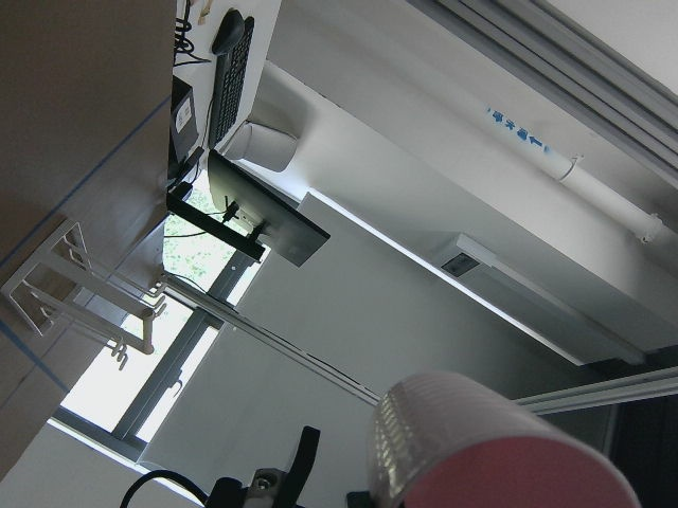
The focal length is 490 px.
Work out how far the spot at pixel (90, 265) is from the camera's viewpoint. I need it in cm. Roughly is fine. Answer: That's 84 centimeters.
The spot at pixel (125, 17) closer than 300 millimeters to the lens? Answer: No
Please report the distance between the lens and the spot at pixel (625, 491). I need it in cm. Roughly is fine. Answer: 21 centimeters, roughly.
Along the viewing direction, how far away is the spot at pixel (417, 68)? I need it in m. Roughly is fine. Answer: 2.41 meters, roughly.
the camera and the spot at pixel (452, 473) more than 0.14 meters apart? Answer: Yes
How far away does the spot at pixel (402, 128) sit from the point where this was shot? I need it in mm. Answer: Somewhere near 2421 millimeters.
